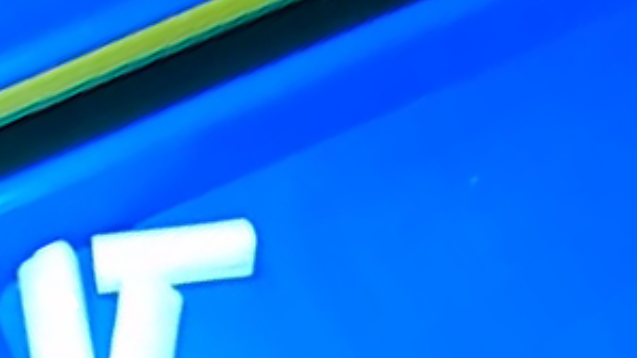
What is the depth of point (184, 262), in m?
0.367
